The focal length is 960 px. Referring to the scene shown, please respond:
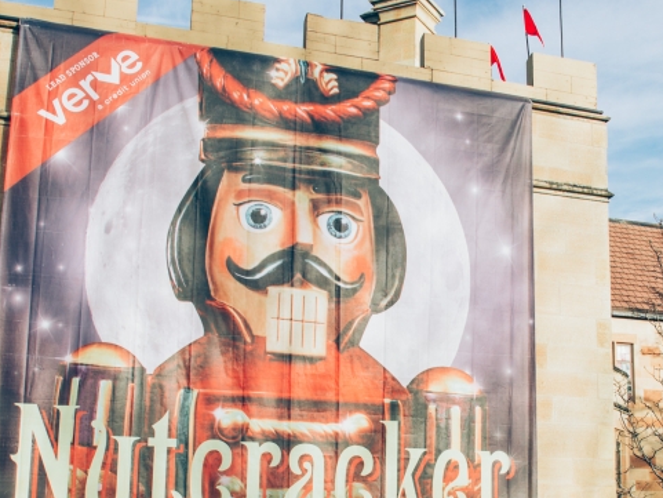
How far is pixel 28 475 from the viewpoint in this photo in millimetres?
12112

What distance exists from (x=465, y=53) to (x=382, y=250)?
3567 mm

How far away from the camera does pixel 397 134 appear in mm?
14057

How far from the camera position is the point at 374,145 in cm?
1395

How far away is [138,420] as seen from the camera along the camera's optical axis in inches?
490

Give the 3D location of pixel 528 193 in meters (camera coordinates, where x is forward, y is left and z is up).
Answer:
(14.33, -2.97, 0.84)

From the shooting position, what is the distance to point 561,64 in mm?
15212

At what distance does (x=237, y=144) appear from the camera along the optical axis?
13634mm

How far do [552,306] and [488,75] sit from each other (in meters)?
3.69

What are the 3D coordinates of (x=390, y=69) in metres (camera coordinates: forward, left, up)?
(14.53, -0.91, 2.63)

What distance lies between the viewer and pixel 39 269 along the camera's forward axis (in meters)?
12.8

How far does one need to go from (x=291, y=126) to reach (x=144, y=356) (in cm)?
375

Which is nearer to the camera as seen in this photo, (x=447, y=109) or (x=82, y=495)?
(x=82, y=495)

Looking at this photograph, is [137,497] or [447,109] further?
[447,109]

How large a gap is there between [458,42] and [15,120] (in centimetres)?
635

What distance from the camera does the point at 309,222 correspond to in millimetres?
13472

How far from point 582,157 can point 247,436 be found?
22.1ft

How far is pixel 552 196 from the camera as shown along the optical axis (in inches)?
575

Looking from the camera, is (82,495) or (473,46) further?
(473,46)

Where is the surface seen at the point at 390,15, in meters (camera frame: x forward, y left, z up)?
(15.77, -0.99, 3.69)

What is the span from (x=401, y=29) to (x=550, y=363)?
5.49m
